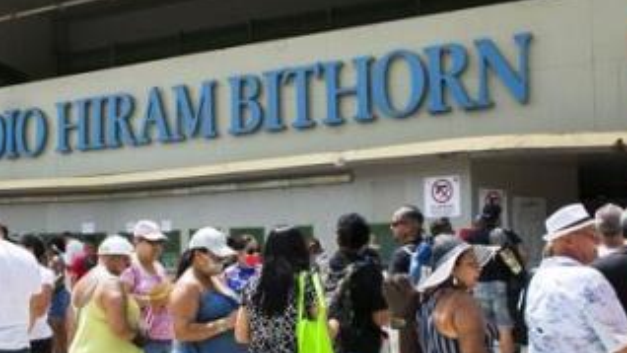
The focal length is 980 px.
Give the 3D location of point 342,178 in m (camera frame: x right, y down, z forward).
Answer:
(0.39, 0.03, 13.80)

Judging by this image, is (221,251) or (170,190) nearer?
(221,251)

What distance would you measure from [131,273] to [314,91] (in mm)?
8321

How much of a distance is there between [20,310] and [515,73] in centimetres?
848

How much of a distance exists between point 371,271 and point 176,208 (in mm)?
10489

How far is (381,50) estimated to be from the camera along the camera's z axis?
14148mm

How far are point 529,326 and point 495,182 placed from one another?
8.24 meters

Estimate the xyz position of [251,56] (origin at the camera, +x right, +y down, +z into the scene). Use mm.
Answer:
(-986, -1905, 15396)

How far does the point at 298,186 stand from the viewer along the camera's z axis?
1439cm

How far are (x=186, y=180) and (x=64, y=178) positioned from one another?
2.95m

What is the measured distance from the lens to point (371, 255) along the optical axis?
5.98m

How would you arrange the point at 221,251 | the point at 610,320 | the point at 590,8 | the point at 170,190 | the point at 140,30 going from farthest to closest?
the point at 140,30 → the point at 170,190 → the point at 590,8 → the point at 221,251 → the point at 610,320

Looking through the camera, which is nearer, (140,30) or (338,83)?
(338,83)

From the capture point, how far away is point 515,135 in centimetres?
1285

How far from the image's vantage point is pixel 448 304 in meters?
5.13

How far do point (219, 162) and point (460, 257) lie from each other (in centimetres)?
1070

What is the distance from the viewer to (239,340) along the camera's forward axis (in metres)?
5.45

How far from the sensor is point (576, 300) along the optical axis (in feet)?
14.9

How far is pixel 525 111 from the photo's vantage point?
42.8ft

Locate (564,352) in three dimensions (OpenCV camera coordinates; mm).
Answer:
(1132, 794, 4555)

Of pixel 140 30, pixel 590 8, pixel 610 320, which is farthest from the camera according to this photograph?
pixel 140 30

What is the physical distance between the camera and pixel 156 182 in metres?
15.8

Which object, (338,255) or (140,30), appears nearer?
(338,255)
